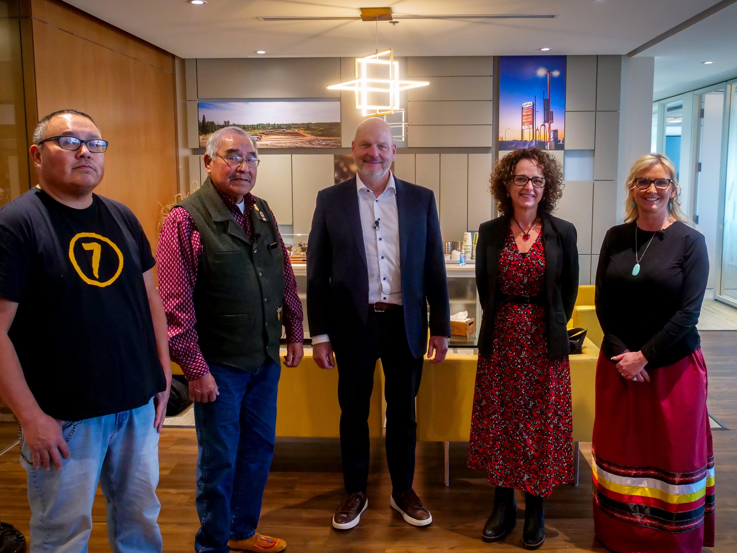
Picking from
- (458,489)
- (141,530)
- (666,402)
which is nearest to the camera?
(141,530)

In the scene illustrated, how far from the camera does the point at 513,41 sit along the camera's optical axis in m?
6.25

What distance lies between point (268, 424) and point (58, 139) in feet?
4.39

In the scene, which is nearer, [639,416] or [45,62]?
[639,416]

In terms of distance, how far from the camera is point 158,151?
259 inches

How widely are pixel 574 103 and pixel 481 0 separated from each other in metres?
2.72

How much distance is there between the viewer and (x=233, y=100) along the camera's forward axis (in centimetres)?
718

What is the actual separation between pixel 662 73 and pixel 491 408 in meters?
6.84

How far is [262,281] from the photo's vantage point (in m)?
2.30

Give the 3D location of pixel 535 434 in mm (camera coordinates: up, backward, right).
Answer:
(-668, -2588, 705)

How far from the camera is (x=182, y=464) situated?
3.55 m

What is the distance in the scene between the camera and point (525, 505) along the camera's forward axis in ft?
9.30

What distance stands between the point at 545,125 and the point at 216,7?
3934mm

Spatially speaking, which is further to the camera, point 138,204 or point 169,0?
point 138,204

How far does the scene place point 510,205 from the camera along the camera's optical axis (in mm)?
2682

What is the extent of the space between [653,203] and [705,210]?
7300mm

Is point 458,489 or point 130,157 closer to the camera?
point 458,489

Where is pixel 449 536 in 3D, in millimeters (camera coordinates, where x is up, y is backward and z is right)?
(-1163, -2739, 364)

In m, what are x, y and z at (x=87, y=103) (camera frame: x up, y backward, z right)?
(1.41, -5.04, -2.30)

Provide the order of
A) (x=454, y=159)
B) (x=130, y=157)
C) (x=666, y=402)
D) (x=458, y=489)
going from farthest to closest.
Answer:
(x=454, y=159) → (x=130, y=157) → (x=458, y=489) → (x=666, y=402)

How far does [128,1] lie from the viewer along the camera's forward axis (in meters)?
4.71

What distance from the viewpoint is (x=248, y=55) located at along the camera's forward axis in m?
6.89

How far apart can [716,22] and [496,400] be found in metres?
4.51
